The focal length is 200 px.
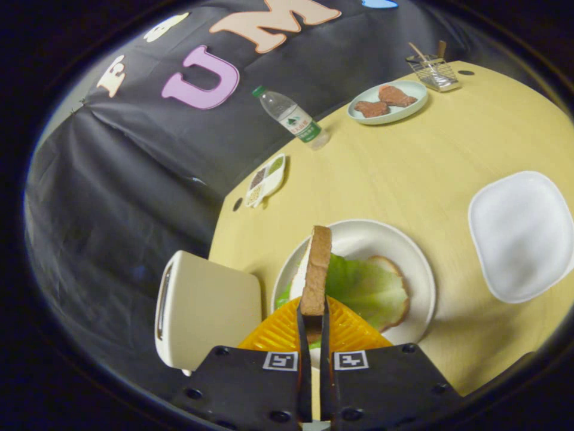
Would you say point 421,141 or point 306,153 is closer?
point 421,141

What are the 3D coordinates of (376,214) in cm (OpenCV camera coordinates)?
(12.3, -0.2, 25.2)

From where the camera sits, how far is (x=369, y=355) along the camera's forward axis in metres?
0.054

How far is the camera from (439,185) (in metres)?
0.195

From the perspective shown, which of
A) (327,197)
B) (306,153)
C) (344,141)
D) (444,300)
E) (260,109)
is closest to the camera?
(444,300)

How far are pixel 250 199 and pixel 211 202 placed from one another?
1.547 feet

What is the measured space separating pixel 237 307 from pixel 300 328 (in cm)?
21.2

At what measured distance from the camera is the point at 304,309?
107mm

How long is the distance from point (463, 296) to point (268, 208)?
45.2 cm

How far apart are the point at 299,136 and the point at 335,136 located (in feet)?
0.313

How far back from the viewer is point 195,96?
630 mm

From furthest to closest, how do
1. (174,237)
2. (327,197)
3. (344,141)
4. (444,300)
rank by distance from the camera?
(174,237), (344,141), (327,197), (444,300)

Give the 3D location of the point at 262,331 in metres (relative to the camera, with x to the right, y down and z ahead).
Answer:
(-0.016, 0.072, 0.090)

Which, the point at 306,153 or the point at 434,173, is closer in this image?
the point at 434,173

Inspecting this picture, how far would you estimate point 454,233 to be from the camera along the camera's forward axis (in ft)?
0.506

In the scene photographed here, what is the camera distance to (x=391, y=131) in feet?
1.045

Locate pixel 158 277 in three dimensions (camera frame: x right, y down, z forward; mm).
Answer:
(-565, 286, 666)

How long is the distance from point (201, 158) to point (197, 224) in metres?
0.355

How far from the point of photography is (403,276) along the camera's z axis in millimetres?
164

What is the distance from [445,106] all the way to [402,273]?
15.18 inches

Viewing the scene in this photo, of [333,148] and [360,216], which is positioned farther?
[333,148]

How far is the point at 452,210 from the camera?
0.168 meters

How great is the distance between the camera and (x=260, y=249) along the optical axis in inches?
16.67
